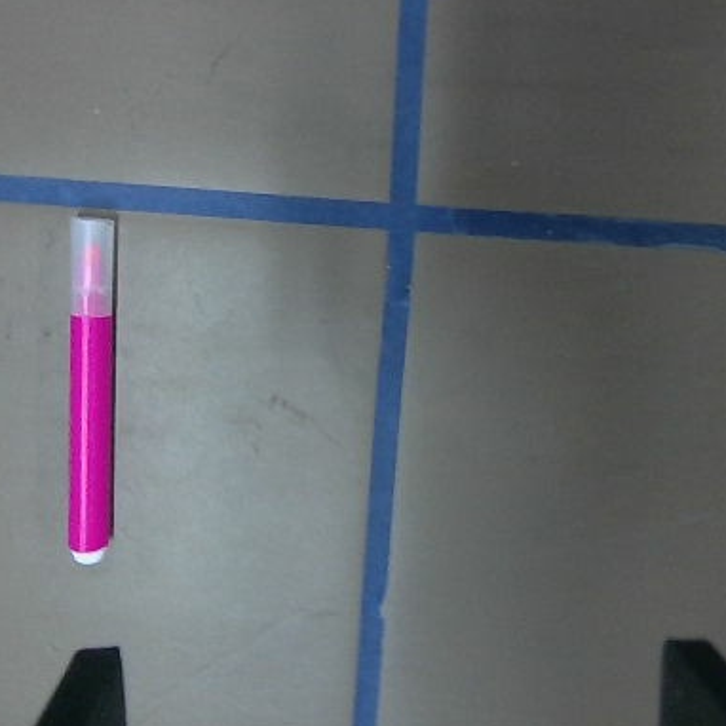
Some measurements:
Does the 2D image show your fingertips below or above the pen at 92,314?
The fingertips appear below the pen at 92,314 in the 2D image.
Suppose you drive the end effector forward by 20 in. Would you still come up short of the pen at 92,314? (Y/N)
N
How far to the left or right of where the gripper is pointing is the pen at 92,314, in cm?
Should be 9.8 cm to the left.
